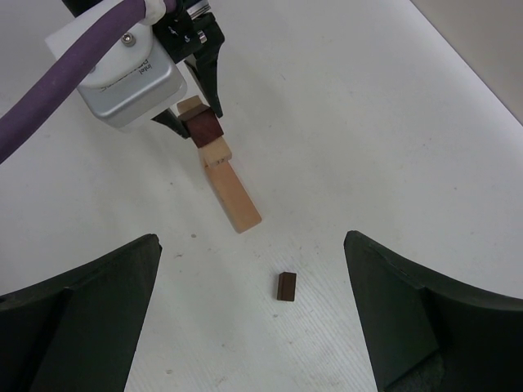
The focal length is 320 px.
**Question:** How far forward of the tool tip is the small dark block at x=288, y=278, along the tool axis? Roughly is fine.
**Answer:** Estimated 8 centimetres.

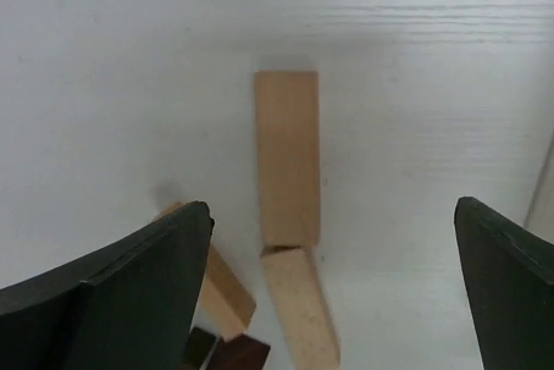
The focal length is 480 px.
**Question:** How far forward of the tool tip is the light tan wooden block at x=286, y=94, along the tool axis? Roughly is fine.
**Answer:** Estimated 10 centimetres.

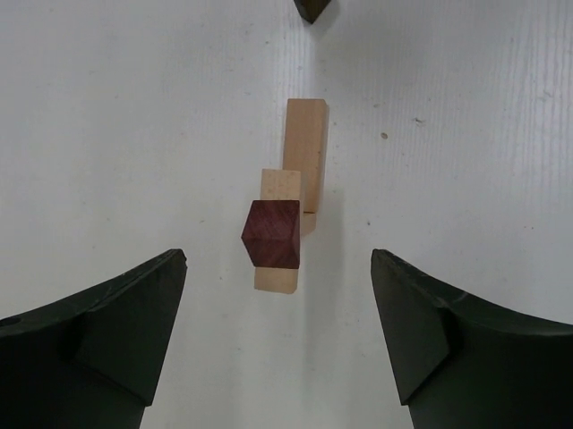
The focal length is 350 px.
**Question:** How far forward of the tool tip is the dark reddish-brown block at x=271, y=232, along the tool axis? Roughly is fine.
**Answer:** Estimated 4 centimetres.

